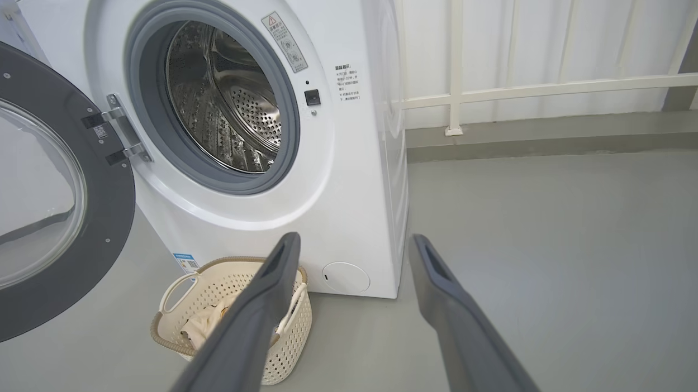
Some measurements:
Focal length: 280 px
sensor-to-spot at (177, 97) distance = 55cm.
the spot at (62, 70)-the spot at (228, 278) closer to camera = The spot at (62, 70).
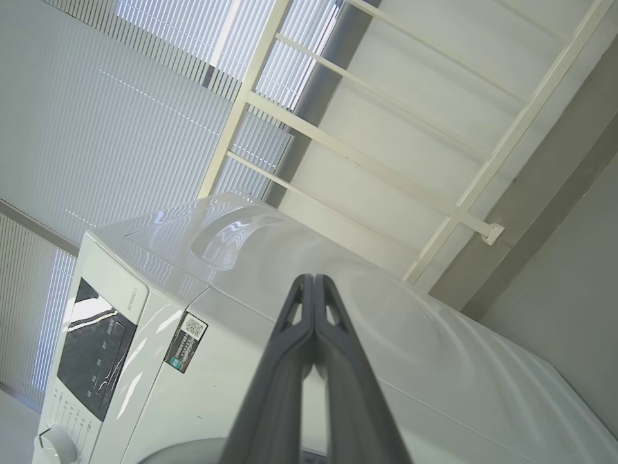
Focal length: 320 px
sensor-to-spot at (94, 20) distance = 113cm.
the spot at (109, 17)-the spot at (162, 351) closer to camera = The spot at (162, 351).
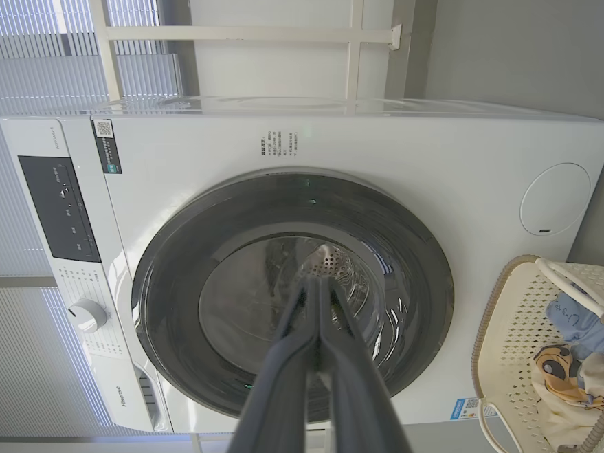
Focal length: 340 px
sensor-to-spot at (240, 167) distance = 44cm.
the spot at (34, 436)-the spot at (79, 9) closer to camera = The spot at (79, 9).
